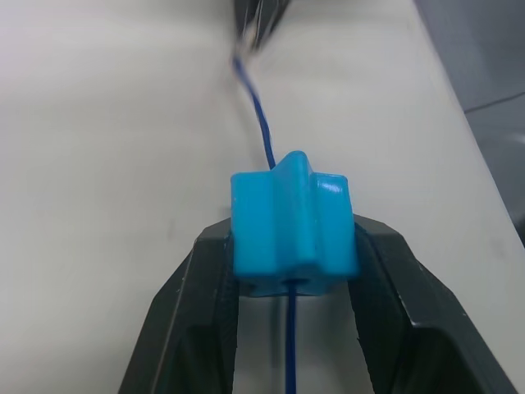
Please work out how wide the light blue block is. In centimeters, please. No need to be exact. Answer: 3
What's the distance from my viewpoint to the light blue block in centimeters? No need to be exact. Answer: 8
